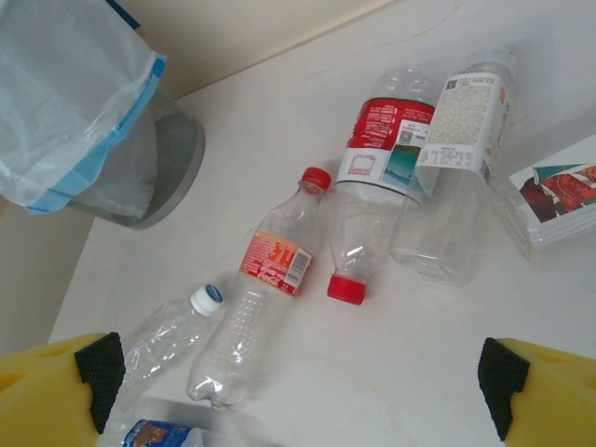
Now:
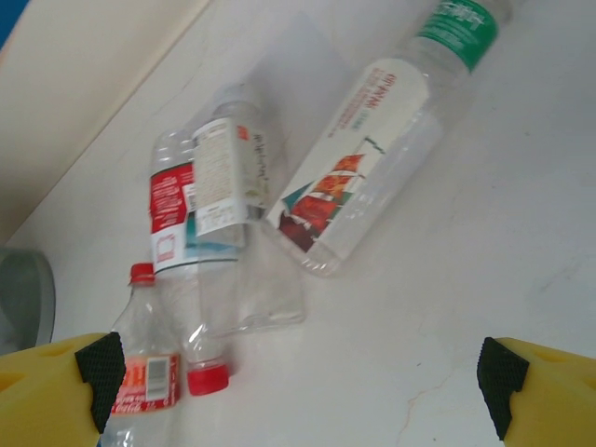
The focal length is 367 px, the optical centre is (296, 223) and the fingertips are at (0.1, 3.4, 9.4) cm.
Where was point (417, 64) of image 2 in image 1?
out of view
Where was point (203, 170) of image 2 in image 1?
[450, 112]
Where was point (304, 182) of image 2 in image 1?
[571, 161]
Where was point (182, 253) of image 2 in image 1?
[379, 176]
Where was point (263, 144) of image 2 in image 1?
[507, 115]
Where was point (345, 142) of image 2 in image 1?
out of view
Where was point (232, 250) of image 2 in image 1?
[420, 195]
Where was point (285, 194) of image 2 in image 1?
[540, 164]
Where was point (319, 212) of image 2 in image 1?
[575, 194]
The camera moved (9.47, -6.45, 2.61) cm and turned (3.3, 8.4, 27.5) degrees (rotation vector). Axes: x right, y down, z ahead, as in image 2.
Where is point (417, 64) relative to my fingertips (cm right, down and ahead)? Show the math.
Same point in image 1: out of view, so can't triangulate
Estimated depth ≈ 19.5 cm
Right of the camera = (x - centre x) * depth / focal length = (417 - 296) * 19.5 / 367 = 6.4 cm
Down from the camera = (y - centre y) * depth / focal length = (64 - 223) * 19.5 / 367 = -8.4 cm
From the fingertips = (right, down, depth) - fingertips = (6.4, -8.4, 19.5) - (0.1, 3.4, 9.4) = (6.3, -11.8, 10.1) cm
Between the fingers? no
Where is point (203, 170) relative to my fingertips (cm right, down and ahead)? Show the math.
Same point in image 1: (450, 112)
Lens distortion: small
With the camera's turn undone = (450, 112) rotated by (-3.3, -8.4, -27.5) degrees = (331, 95)
Parallax in x = 331 - 203 = 128 px
Pixels from centre = 331 - 296 = 35 px
Depth = (focal length * move right - pixels from centre * move ahead) / parallax = (367 * 9.47 - 35 * 2.61) / 128 = (3475.49 - 91.35) / 128 = 3384.14 / 128 = 26.4 cm
Right of the camera = (x - centre x) * depth / focal length = (203 - 296) * 26.4 / 367 = -6.7 cm
Down from the camera = (y - centre y) * depth / focal length = (170 - 223) * 26.4 / 367 = -3.8 cm
From the fingertips = (right, down, depth) - fingertips = (-6.7, -3.8, 26.4) - (0.1, 3.4, 9.4) = (-6.8, -7.2, 17.0) cm
Between the fingers? no
